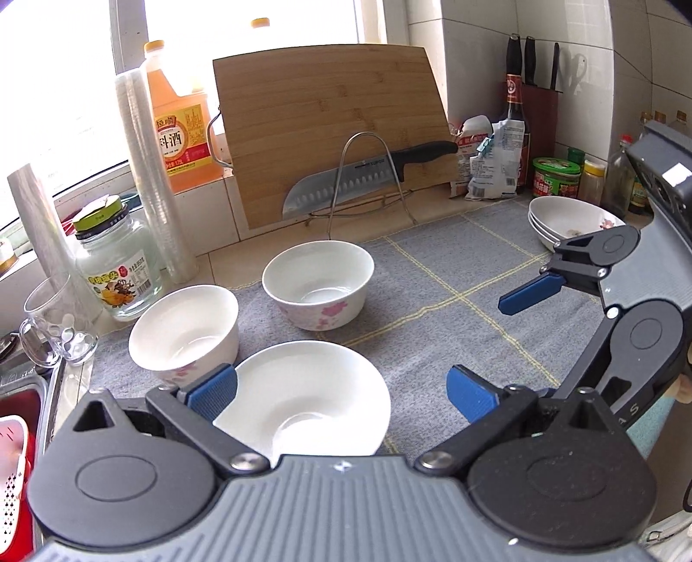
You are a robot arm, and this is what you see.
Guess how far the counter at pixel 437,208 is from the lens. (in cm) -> 52.5 centimeters
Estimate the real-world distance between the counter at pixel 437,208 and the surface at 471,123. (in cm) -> 20.1 centimeters
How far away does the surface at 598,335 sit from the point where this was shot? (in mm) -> 120 millimeters
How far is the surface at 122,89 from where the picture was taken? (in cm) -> 25.3 centimeters
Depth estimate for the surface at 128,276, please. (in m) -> 0.330 meters
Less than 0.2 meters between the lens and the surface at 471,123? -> no
